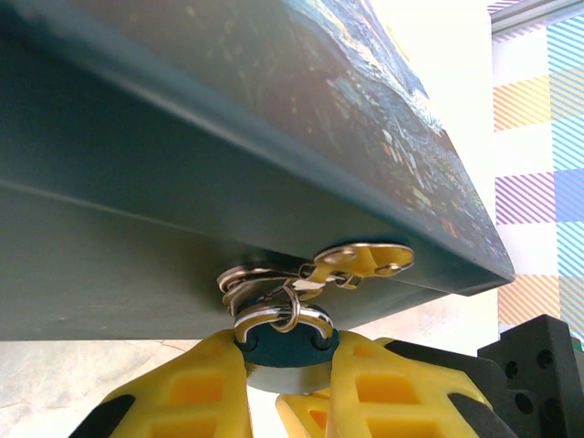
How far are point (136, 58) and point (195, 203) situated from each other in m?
0.019

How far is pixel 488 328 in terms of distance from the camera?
1.728ft

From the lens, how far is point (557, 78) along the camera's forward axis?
0.618 metres

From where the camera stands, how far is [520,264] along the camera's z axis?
0.622 metres

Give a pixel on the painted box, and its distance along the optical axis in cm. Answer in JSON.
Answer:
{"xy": [182, 136], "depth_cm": 3.8}

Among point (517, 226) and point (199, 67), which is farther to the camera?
point (517, 226)

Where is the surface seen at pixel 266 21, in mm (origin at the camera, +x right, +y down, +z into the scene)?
(-3, -32, 58)

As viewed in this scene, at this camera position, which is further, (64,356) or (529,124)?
(529,124)

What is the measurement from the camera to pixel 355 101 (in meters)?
0.069

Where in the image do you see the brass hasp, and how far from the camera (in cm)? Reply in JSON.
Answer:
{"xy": [361, 260], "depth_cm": 6.6}

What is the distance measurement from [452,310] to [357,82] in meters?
0.403

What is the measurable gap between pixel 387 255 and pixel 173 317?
2.81 inches

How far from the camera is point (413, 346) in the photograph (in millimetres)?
124

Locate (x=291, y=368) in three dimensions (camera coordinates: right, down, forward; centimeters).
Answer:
(0.1, 3.4, 8.3)

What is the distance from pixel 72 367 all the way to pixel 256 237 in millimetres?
108

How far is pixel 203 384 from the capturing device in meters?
0.069

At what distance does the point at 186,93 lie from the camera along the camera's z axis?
36 mm

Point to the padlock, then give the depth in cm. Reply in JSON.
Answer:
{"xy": [284, 344], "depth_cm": 8.5}

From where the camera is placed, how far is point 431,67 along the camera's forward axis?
398 millimetres

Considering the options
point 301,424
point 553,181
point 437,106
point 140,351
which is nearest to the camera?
point 301,424
